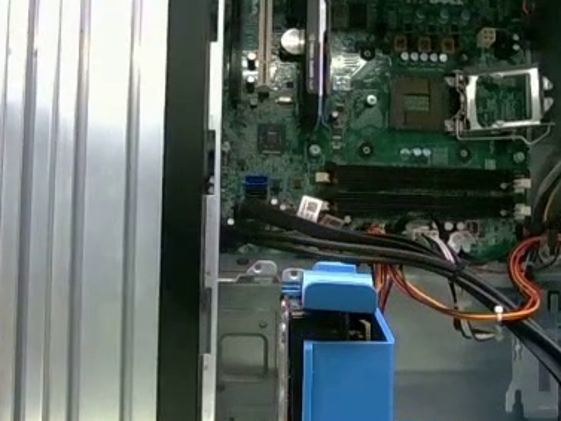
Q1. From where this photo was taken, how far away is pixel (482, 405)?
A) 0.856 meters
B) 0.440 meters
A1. B

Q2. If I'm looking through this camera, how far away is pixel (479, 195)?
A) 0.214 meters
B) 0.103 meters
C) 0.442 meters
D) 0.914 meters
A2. C

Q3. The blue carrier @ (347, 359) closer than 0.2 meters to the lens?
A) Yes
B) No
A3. A

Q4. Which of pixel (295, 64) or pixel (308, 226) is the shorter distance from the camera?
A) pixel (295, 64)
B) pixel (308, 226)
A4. B

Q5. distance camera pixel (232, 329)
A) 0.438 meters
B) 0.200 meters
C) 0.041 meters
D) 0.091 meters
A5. A

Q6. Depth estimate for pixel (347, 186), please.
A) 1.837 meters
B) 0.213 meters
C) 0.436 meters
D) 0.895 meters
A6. C

